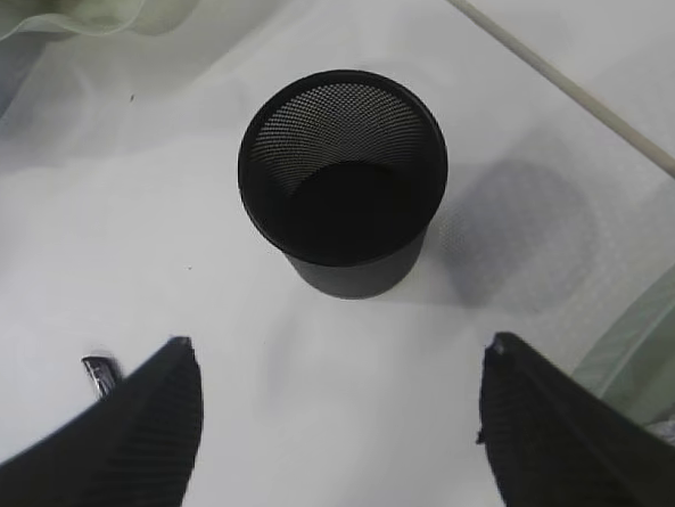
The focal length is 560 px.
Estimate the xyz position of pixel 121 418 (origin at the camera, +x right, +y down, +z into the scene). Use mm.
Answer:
(-32, 25, 85)

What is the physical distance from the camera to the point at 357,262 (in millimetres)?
208

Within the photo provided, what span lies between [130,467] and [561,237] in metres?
0.275

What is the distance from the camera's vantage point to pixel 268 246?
0.321 metres

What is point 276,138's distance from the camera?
0.250 meters

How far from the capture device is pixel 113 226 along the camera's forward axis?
33.2 centimetres

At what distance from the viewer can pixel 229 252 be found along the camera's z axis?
0.322 metres

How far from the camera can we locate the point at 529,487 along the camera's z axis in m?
0.095

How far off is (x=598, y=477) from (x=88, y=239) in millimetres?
318

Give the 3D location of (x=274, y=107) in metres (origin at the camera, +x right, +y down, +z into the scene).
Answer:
(-0.026, -0.060, 0.228)

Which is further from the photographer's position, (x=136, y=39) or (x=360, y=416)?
(x=136, y=39)

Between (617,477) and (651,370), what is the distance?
0.837 ft

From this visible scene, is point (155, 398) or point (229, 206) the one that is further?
point (229, 206)

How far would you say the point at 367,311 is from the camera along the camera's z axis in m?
0.308

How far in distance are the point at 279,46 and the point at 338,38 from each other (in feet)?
0.124

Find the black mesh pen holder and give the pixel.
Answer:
[343, 181]

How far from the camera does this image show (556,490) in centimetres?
8.5

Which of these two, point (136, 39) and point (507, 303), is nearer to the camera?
point (507, 303)
